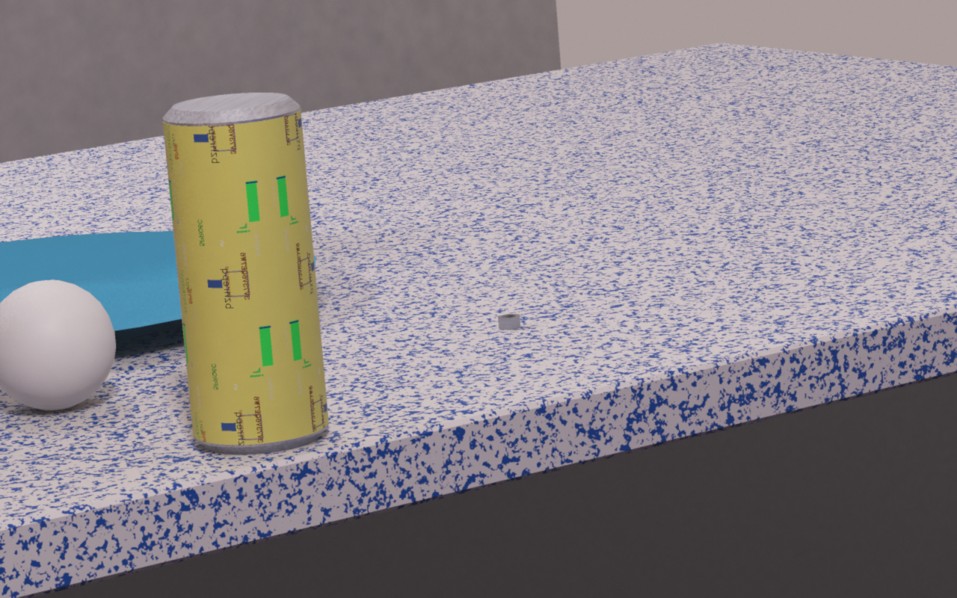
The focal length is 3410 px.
Operator: For this image, is the camera closer to the can at [246, 272] or not, when compared with the nut at [509, 321]? True or false?
Robot: True.
Operator: For this image, is the camera closer to the spot at pixel [47, 294] or not, when compared with the spot at pixel [125, 220]? True or false?
Robot: True.
Operator: For this image, is the camera closer to the ball at [54, 344] or not, when compared with the spot at pixel [102, 300]? True or false?
Robot: True.
Operator: For this image, is the camera closer to the spot at pixel [591, 584] or not, when compared with the spot at pixel [256, 401]? True or false?
Robot: False.
Operator: For this image, is the camera closer to the spot at pixel [53, 351] or not, when compared with the spot at pixel [632, 534]? True or false?
Robot: True.
